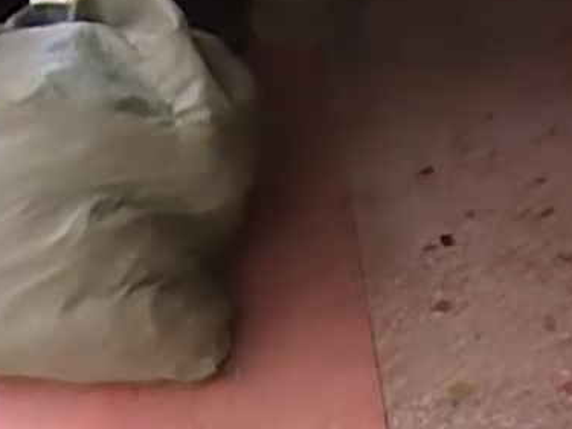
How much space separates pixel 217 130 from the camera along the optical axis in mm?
1174

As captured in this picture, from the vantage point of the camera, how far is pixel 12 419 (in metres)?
1.189

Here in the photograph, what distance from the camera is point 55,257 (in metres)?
1.102

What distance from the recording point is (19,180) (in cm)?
110.0

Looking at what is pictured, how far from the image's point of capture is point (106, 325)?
1.074 meters

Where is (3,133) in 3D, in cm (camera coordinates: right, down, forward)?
(-32.2, -9.2, 108.8)

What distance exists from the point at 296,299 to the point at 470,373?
11.41 inches

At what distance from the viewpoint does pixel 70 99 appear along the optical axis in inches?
43.07

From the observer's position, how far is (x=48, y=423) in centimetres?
117.5

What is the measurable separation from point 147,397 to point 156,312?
0.169m

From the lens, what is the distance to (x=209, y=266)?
4.144 ft

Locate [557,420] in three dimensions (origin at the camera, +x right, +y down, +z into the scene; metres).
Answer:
(0.345, 0.262, 1.136)

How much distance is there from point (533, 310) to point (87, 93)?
68.7 cm

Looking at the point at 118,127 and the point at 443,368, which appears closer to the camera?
the point at 118,127

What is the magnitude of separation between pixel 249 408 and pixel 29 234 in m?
0.356

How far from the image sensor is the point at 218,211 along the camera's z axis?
1210 millimetres

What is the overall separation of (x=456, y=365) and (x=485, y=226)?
0.343 metres

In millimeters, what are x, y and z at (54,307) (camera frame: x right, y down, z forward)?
(-270, 110, 1096)

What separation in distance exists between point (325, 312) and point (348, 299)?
0.049 meters
